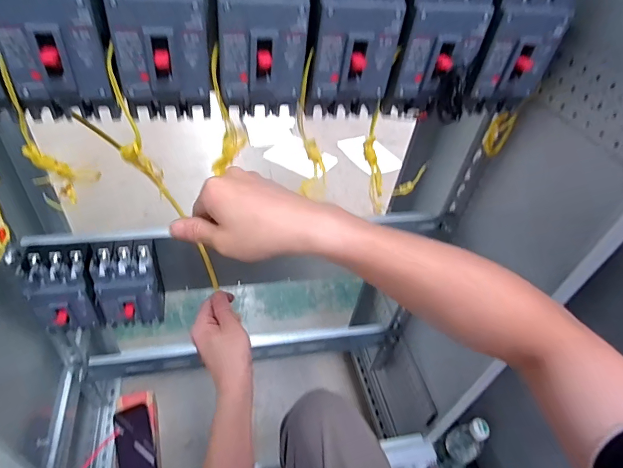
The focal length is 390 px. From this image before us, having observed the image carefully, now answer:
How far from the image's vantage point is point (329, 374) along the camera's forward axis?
1038 mm

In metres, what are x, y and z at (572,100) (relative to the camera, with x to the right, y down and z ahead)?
(0.280, -0.144, 0.453)

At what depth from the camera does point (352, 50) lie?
0.359m

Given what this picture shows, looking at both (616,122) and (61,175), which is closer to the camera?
(61,175)

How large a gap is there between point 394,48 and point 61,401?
752mm

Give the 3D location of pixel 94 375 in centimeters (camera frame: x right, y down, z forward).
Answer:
(-41.3, 26.8, 70.9)

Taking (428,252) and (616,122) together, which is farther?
(616,122)

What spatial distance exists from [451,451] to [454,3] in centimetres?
84.2

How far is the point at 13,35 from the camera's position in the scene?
0.285 metres

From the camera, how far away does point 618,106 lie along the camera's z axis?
40.8 centimetres

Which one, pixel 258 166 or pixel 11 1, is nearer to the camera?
pixel 11 1

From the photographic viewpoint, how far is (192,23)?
0.311m

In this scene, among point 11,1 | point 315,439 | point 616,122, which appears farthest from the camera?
point 315,439

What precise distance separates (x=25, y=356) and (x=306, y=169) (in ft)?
4.878

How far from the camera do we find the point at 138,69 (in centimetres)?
32.5

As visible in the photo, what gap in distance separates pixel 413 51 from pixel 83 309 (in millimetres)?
493

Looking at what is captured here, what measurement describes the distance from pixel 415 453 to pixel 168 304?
0.736 m

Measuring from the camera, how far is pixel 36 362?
0.623 m

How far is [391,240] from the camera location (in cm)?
31.4

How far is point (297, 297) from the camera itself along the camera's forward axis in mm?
1211

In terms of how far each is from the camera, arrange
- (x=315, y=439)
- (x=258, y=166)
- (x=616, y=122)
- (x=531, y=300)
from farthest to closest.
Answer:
(x=258, y=166) → (x=315, y=439) → (x=616, y=122) → (x=531, y=300)

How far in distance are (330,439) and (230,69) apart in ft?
1.460

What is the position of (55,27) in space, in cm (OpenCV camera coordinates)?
(-19.4, -15.6, 28.7)
